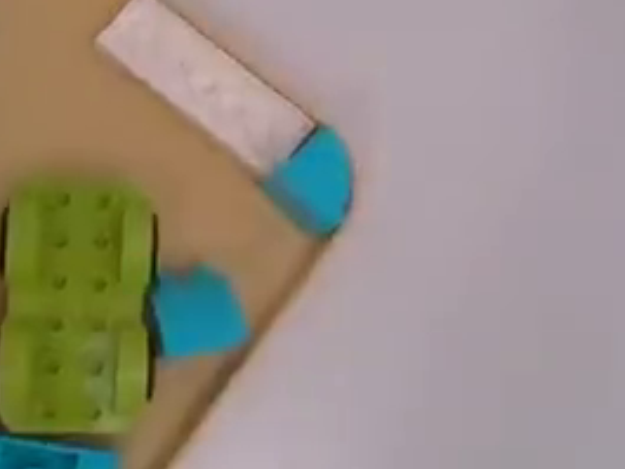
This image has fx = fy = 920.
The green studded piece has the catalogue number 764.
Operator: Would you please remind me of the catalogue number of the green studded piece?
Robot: Number 764
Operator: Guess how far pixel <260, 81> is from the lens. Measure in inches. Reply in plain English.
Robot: The range from the camera to pixel <260, 81> is 15.5 inches.
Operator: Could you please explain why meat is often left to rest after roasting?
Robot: Resting helps the meat hold on to its juices when it is carved.
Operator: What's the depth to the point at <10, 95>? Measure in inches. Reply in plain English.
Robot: The point at <10, 95> sits 14.9 inches from the camera.
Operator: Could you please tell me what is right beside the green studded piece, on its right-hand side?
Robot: A small blue piece is right beside it.
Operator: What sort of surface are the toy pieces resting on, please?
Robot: A flat tan surface
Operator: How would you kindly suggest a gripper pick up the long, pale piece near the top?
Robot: Close the jaws gently across its narrow width near the middle, then lift it straight up.
